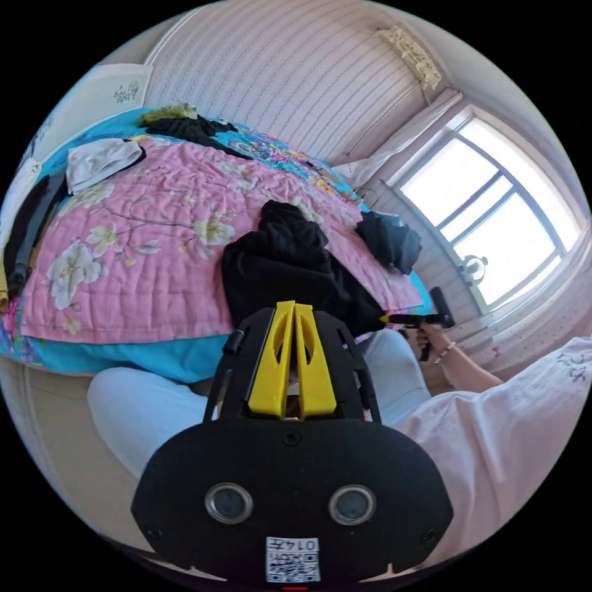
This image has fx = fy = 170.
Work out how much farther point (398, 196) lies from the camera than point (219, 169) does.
61.0 inches.
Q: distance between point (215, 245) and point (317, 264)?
11.0 inches.
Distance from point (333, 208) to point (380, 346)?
36.8 inches.
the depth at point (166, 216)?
14.0 inches.
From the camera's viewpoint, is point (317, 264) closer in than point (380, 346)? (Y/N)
Y.
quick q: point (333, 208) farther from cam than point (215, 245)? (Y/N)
Y.
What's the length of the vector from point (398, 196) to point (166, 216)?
117.9 inches.
